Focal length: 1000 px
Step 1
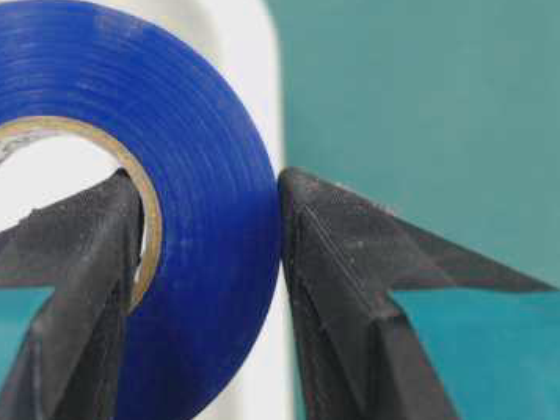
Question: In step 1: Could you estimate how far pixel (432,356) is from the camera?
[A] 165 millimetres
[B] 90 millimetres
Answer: [B] 90 millimetres

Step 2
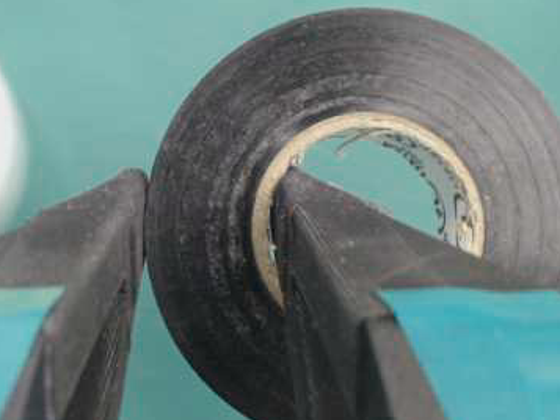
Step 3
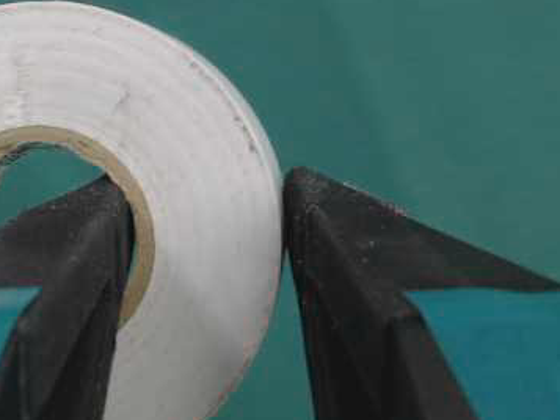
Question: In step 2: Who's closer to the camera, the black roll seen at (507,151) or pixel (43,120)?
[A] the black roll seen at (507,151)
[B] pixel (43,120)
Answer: [A] the black roll seen at (507,151)

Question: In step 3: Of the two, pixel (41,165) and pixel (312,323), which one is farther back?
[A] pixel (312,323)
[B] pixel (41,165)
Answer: [B] pixel (41,165)

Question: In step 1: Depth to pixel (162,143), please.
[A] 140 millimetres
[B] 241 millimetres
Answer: [A] 140 millimetres

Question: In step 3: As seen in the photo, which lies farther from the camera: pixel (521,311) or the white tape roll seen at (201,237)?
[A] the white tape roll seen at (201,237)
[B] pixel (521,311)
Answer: [A] the white tape roll seen at (201,237)

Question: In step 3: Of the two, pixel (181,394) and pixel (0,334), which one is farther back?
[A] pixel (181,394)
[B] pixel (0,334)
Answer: [A] pixel (181,394)

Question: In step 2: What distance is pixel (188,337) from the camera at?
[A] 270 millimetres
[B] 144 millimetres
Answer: [B] 144 millimetres

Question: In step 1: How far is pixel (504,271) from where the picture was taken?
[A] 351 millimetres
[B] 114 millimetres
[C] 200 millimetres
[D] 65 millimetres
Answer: [B] 114 millimetres

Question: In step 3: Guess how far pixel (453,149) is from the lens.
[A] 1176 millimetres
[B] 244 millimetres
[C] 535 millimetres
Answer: [B] 244 millimetres

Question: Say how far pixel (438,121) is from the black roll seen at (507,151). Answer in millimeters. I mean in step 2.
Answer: 11 millimetres.

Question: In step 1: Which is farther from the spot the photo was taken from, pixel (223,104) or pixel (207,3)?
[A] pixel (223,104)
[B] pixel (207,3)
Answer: [B] pixel (207,3)

